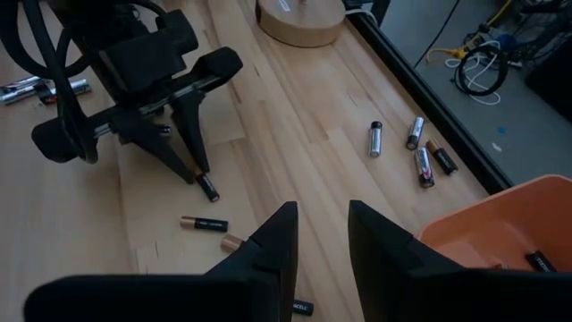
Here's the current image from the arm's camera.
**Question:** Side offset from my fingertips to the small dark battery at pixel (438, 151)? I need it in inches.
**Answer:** right: 6.8 inches

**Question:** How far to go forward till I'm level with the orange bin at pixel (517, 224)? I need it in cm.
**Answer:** 17.4 centimetres

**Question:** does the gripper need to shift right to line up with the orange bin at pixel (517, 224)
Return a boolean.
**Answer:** true

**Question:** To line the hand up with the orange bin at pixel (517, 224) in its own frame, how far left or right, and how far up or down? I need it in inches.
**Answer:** right: 9.4 inches / down: 4.6 inches

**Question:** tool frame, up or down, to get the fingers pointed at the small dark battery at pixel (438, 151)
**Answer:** down

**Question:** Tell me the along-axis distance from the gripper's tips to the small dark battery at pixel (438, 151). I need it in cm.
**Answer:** 24.2 centimetres

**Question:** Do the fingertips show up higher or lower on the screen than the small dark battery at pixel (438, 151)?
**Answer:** lower

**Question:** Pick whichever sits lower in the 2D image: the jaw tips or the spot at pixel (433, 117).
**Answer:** the jaw tips

